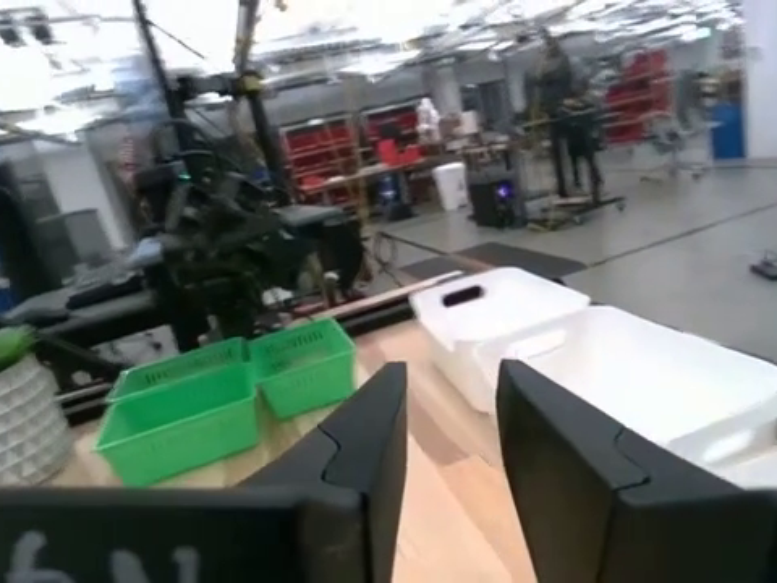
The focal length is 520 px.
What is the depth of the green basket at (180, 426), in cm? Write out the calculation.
Real size ~ 15.4 cm
Opposite edges: (101, 454), (255, 399)
Apparent size = sqrt((255 - 101)**2 + (454 - 399)**2) = 164 px
Depth = focal length * real size / apparent size = 520 * 15.4 / 164 = 48.8 cm
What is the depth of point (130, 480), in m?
0.520
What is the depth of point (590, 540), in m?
0.063
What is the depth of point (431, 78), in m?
4.505
